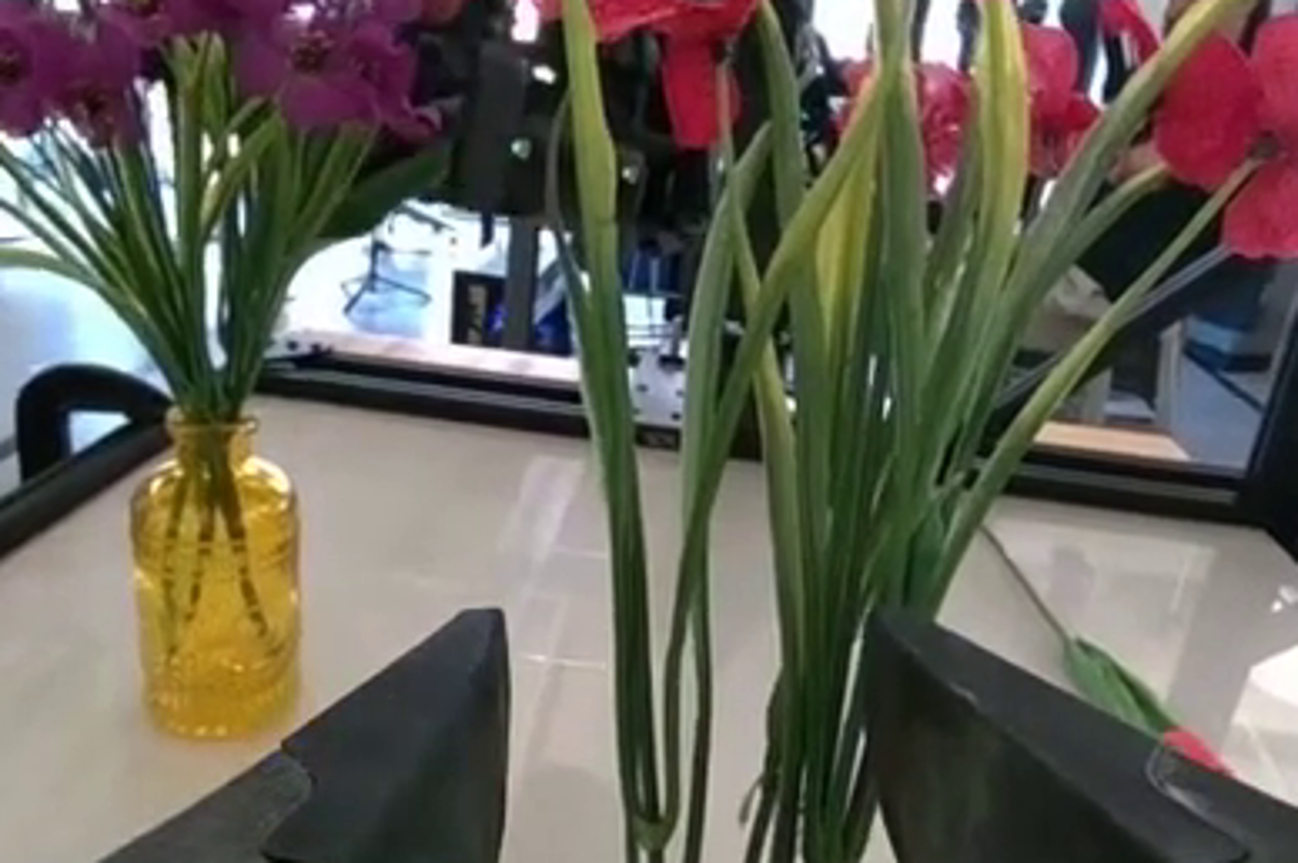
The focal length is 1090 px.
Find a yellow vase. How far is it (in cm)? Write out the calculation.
Pixel: (215, 516)
Endpoints: (136, 578), (296, 574)
Size in pixels = sqrt((296 - 136)^2 + (578 - 574)^2) = 160 px
True size ≈ 6.0 cm
Depth = focal length * true size / size in pixels = 1090 * 6.0 / 160 = 40.9 cm
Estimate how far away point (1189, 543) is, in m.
0.70
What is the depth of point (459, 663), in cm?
9.2
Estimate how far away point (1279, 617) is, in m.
0.62
